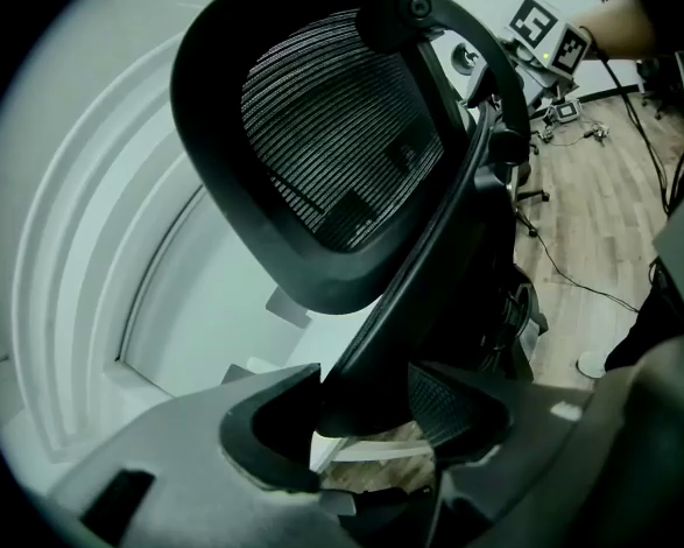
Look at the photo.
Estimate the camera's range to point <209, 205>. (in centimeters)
96 centimeters
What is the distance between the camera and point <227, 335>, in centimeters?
100 centimeters
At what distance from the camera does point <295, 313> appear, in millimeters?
869 millimeters
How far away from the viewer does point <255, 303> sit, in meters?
1.06 meters
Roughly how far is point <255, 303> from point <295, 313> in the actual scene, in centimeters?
37 centimeters
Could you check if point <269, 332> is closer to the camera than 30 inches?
no
